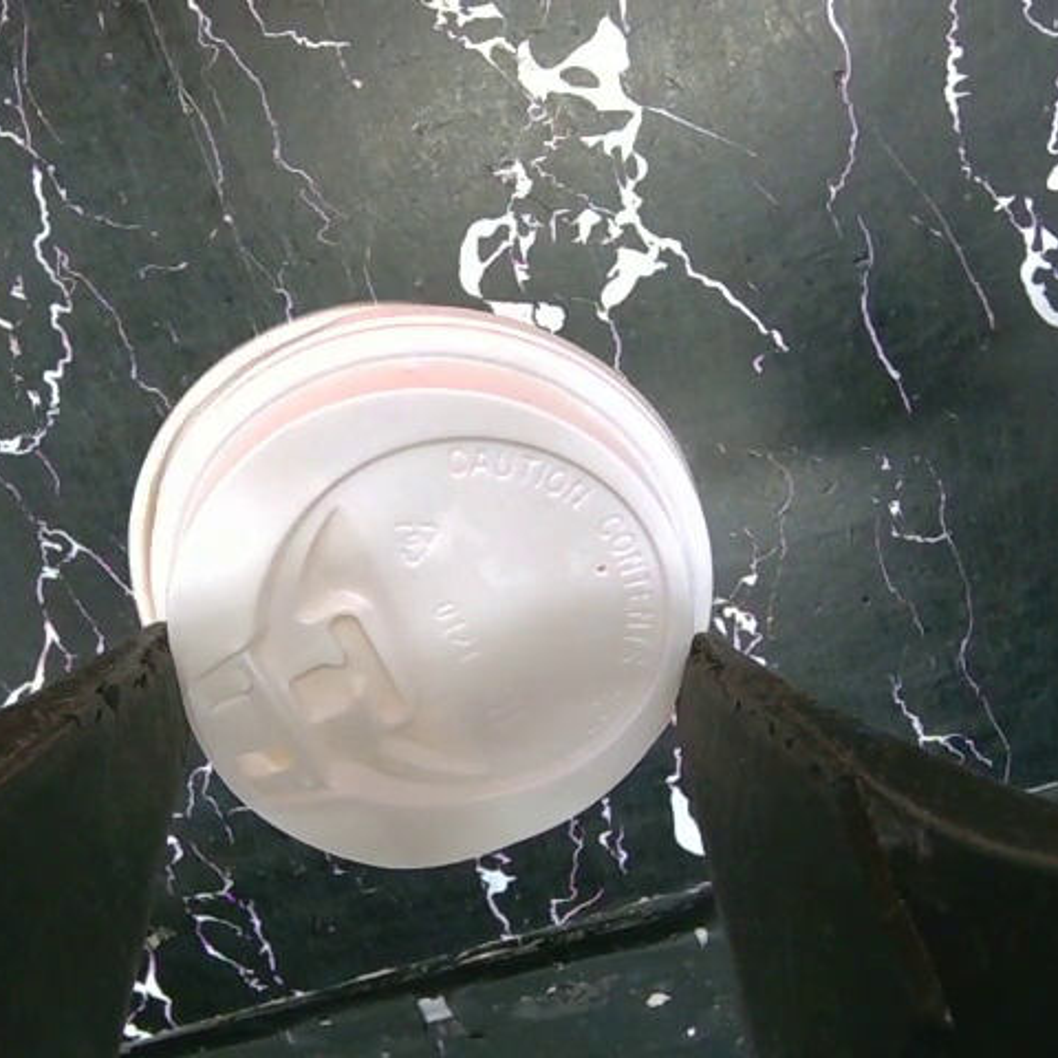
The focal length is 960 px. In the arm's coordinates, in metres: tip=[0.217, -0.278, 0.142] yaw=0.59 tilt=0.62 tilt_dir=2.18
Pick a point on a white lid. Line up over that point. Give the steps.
White lid: pixel (428, 589)
Spot straight below the gripper: (432, 651)
Gap right in the image: about -0.001 m
Gap up in the image: about 0.014 m
Image right, in the arm's axes = (cos(yaw), sin(yaw)) = (cos(0.59), sin(0.59)) = (0.831, 0.556)
Image up, in the arm's axes = (-sin(yaw), cos(yaw)) = (-0.556, 0.831)
Move = gap right * image right + gap up * image up = -0.001 * (0.831, 0.556) + 0.014 * (-0.556, 0.831) = (-0.009, 0.011) m
Target = tip + move = (0.217, -0.278) + (-0.009, 0.011) = (0.208, -0.267) m
Length of the move = sqrt((-0.009)^2 + 0.011^2) = 0.014 m
Lined up before the move (within 0.02 m)? 0.014 < 0.02, so yes
